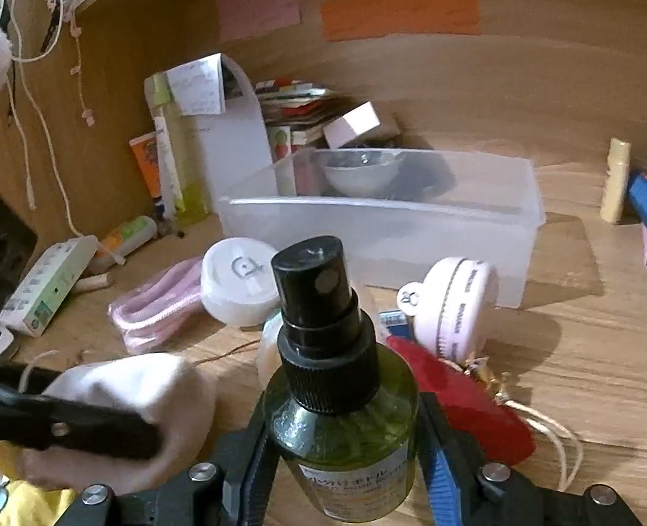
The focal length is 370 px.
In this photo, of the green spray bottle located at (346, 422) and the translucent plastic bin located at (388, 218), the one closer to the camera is the green spray bottle.
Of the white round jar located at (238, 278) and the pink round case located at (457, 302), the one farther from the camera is the white round jar.
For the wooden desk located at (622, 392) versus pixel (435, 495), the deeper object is the wooden desk located at (622, 392).
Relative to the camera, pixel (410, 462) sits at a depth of 9.1 cm.
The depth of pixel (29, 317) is 29.4 cm.
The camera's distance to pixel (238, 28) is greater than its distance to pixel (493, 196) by 13.6 cm.
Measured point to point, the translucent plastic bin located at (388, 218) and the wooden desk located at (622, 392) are 19.5 cm apart.
